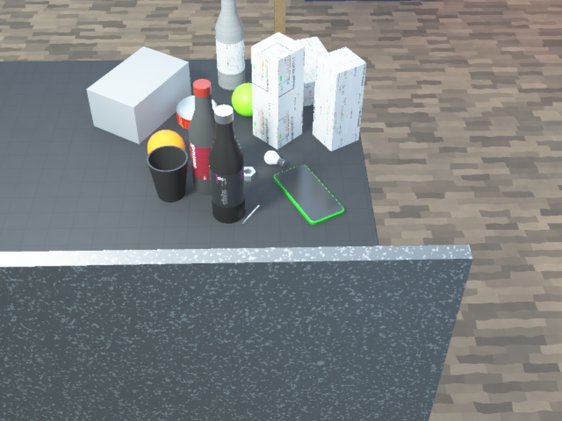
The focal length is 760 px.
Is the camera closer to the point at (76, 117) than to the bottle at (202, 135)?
nope
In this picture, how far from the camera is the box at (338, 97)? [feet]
4.7
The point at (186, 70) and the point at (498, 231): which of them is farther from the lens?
point at (498, 231)
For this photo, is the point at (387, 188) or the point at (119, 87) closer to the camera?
point at (119, 87)
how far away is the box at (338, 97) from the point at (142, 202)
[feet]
1.4
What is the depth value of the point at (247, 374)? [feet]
3.1
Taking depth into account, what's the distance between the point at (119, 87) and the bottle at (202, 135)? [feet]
0.9
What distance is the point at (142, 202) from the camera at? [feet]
4.7
